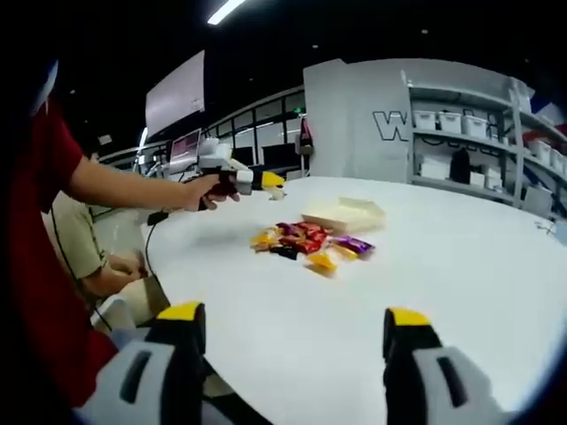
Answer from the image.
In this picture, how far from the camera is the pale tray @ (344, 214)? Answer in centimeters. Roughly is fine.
Estimated at 48cm.

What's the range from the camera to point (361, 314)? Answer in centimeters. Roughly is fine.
Roughly 18cm from the viewpoint.

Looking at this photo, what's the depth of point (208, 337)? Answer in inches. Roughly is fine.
Roughly 6in.

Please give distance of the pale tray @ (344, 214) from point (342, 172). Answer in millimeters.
Around 2331mm, point to point.

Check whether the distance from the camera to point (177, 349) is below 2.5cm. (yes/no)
No.

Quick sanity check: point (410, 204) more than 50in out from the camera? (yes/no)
No.

